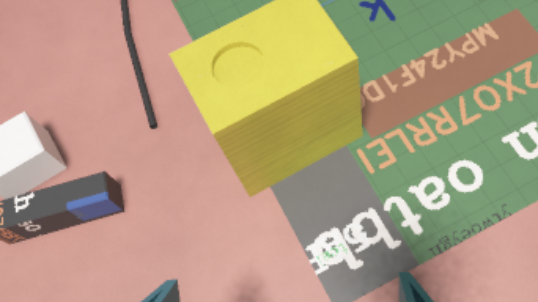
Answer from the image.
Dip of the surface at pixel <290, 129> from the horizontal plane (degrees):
90°
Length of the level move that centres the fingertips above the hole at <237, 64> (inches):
4 inches
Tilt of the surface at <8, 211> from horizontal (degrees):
0°
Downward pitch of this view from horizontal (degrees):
62°
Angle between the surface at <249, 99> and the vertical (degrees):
90°
